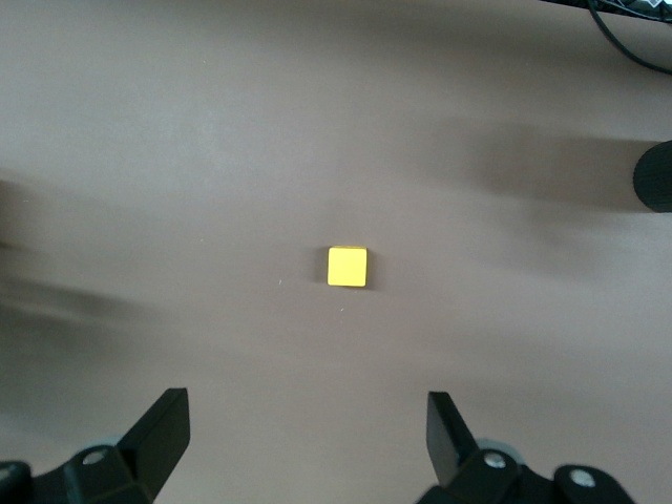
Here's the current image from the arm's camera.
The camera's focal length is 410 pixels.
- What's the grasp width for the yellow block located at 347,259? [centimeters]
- Somewhere near 4.9 cm.
